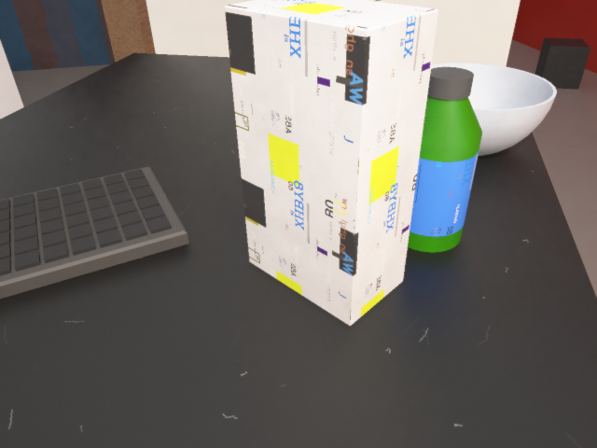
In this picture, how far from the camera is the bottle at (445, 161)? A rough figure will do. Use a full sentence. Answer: The range from the camera to the bottle at (445, 161) is 32 cm.
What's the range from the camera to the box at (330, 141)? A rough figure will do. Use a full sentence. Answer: Measured from the camera, the box at (330, 141) is 25 cm away.
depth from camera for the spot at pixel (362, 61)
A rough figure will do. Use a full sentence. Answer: The distance between the lens and the spot at pixel (362, 61) is 21 cm.
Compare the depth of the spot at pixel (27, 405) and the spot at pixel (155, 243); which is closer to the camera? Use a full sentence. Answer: Out of the spot at pixel (27, 405) and the spot at pixel (155, 243), closest to the camera is the spot at pixel (27, 405).
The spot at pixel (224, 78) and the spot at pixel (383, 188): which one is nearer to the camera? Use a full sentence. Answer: Of the two, the spot at pixel (224, 78) and the spot at pixel (383, 188), the one nearest the camera is the spot at pixel (383, 188).
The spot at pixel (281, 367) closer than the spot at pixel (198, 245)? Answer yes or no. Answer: Yes.
